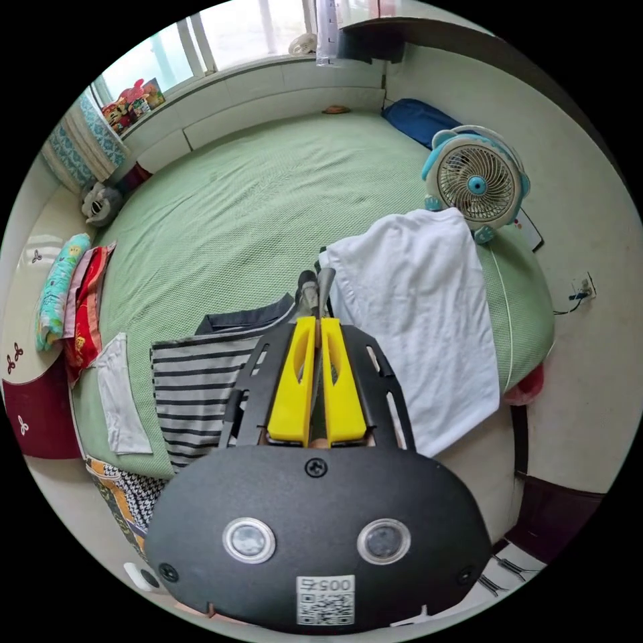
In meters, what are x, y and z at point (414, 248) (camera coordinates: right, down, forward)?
(0.147, -0.123, 0.267)

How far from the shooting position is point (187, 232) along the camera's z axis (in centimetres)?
52.2

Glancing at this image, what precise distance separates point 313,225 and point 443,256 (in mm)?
351

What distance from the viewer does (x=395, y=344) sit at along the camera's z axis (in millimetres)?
262

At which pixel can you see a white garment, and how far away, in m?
(416, 315), 0.266 m

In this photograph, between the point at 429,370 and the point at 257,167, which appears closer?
the point at 429,370

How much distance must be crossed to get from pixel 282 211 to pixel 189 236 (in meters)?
0.347

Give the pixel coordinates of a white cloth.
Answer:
(120, 394)

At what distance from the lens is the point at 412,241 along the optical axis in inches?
10.66

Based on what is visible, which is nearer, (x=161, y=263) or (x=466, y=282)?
(x=466, y=282)

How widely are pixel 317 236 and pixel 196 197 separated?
0.634m

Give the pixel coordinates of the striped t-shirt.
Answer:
[193,389]

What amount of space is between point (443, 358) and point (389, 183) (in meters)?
0.602

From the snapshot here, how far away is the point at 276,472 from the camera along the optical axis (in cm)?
4.4

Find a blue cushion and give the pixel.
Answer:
(416,120)

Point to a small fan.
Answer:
(477,183)

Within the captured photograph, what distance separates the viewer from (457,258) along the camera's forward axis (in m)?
0.265

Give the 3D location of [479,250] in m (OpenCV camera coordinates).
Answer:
(0.478, -0.225, 0.429)

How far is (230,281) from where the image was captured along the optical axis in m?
0.454

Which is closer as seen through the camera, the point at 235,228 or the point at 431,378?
the point at 431,378

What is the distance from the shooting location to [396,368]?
25.6 centimetres

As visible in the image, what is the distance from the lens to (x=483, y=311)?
0.279 meters

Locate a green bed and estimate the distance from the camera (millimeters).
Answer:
(255, 193), 548 millimeters
